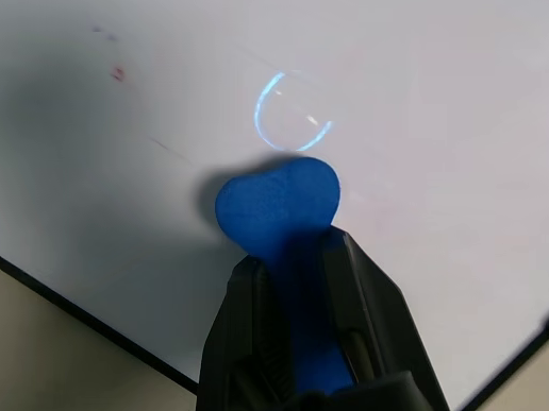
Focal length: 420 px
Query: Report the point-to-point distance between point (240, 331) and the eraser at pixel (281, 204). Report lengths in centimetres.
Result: 4.1
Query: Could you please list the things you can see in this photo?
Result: A black gripper, a blue round-lobed object, a light blue curved mark and a pale board.
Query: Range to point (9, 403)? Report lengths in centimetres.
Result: 16.8
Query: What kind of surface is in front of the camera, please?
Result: A smooth, whitish board with dark edges.
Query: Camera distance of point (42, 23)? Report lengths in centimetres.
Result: 13.6
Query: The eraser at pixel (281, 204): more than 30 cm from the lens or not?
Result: No.
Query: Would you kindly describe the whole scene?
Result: A black gripper reaches in from the bottom, holding a blue object with a rounded, two-lobed end against a pale board. Just beyond it is a bright light blue arc, like an incomplete circle, and there are a few faint marks and a small red smudge toward the upper left. Dark edges of the board show at the lower left and lower right, with a beige area beyond them.
